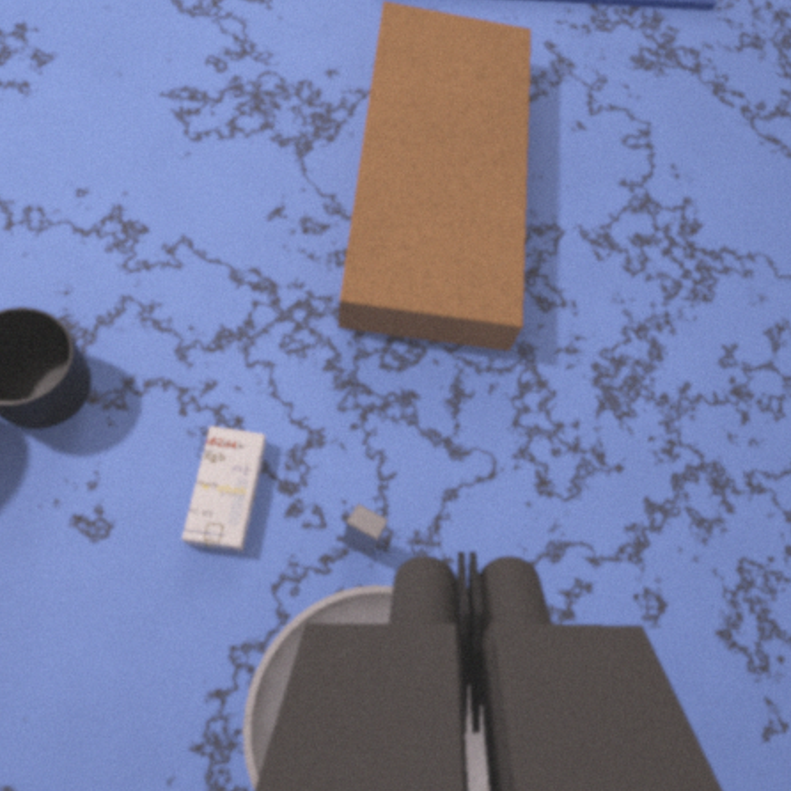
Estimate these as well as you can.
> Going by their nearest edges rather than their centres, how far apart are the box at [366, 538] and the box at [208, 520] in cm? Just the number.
5
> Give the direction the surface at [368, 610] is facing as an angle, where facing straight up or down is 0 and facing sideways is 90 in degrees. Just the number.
62
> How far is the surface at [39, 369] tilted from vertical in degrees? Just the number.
90
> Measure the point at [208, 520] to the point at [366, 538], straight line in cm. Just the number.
9
